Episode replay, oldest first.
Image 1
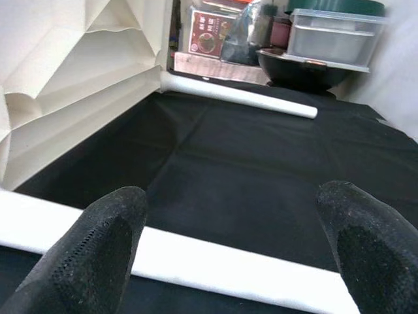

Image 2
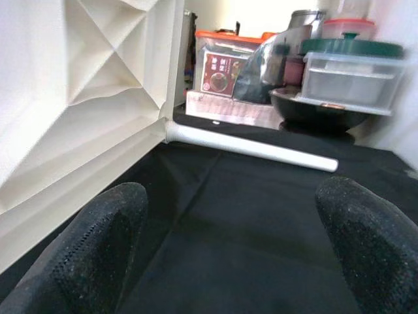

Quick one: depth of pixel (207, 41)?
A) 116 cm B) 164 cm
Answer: A
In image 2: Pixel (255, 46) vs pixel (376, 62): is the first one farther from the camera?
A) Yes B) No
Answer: A
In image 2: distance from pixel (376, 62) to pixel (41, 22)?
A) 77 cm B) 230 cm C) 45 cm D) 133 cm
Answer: A
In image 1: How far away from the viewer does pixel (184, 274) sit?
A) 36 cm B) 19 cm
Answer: B
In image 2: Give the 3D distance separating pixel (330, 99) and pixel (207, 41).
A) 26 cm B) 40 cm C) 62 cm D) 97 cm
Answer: C
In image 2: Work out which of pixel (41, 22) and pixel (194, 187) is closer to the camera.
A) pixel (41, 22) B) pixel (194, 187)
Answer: A
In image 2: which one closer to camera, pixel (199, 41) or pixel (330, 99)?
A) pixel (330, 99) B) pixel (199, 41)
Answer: A
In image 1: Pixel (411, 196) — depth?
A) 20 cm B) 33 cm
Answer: B
